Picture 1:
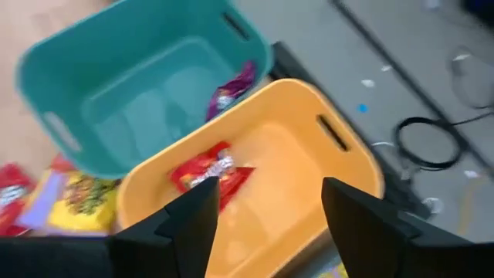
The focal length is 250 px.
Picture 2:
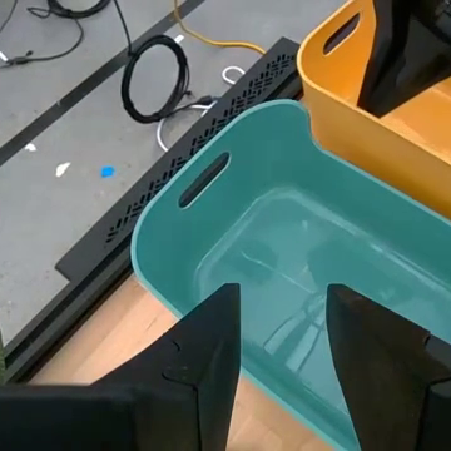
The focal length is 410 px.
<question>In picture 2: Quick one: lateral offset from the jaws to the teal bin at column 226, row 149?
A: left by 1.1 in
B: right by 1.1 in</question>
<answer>A</answer>
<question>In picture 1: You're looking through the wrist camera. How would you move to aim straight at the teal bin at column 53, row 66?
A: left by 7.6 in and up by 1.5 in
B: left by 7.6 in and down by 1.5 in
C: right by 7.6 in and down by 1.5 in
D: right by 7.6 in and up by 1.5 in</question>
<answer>A</answer>
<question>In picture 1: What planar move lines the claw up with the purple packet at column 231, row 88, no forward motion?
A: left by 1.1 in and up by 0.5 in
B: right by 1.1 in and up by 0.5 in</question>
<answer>A</answer>
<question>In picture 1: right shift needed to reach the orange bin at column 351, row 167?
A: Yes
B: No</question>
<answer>A</answer>
